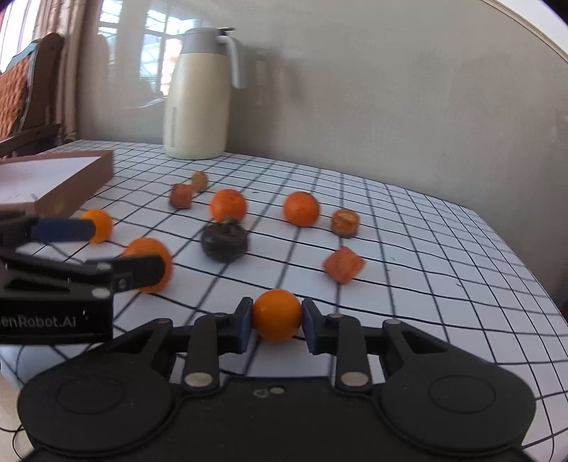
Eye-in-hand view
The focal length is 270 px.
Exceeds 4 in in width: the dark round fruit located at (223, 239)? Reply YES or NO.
NO.
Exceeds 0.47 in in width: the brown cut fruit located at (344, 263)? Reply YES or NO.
YES.
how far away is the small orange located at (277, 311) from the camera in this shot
I'd say 13.1 cm.
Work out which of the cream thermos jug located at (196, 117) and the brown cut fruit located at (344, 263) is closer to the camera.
The brown cut fruit.
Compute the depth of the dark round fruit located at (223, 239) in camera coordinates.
Close to 22.0 cm.
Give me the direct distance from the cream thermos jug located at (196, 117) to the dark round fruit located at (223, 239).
It's about 35.1 cm.
